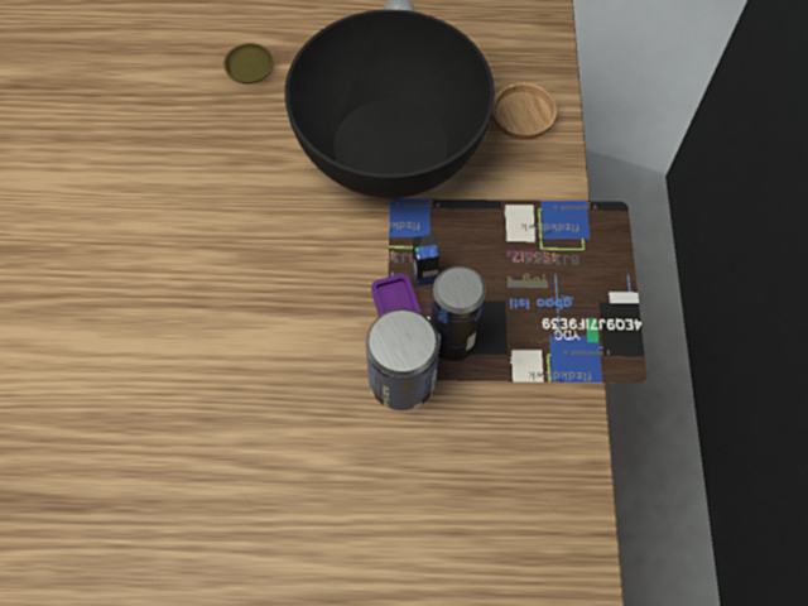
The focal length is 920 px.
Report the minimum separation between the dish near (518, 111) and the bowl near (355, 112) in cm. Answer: about 4.6 centimeters
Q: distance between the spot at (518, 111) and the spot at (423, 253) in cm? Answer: about 28.1 centimeters
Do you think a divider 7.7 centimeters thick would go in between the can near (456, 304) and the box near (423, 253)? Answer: no
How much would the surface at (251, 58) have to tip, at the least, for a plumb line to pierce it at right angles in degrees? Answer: about 1 degree
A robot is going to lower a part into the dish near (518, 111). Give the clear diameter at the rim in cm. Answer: about 7.4 centimeters
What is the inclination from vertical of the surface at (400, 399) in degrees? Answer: about 0 degrees
